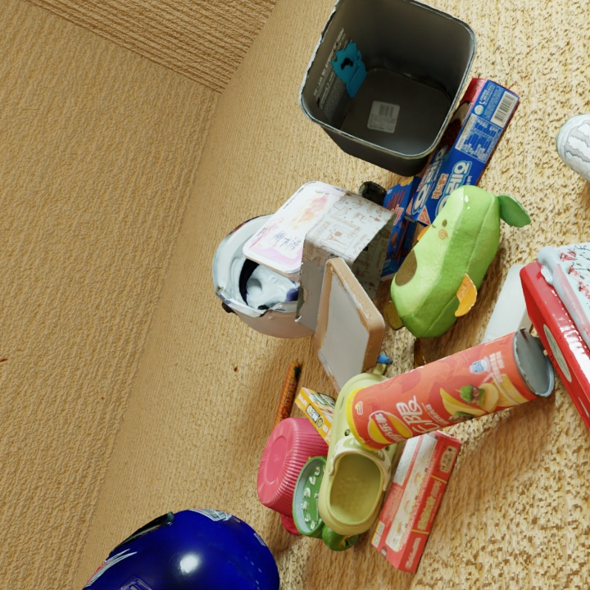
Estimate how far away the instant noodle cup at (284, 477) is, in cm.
113.3
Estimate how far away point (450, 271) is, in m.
0.859
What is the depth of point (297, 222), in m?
1.125
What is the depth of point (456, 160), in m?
0.978
